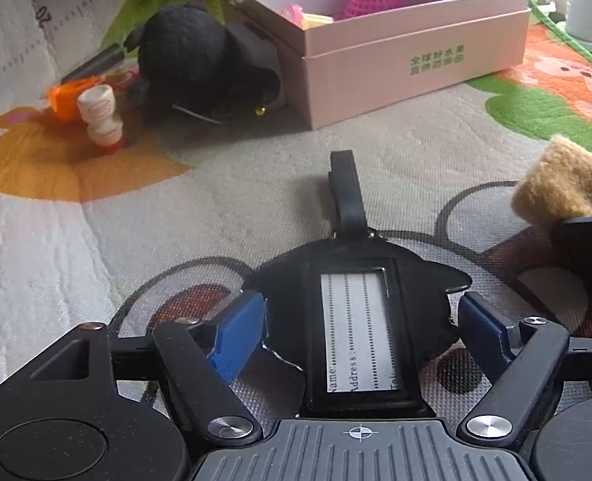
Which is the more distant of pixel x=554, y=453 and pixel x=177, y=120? pixel x=177, y=120
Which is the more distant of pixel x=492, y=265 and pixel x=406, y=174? pixel x=406, y=174
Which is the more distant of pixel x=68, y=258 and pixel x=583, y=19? pixel x=583, y=19
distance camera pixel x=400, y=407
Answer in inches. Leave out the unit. 4.9
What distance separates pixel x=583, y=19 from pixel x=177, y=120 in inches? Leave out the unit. 73.4
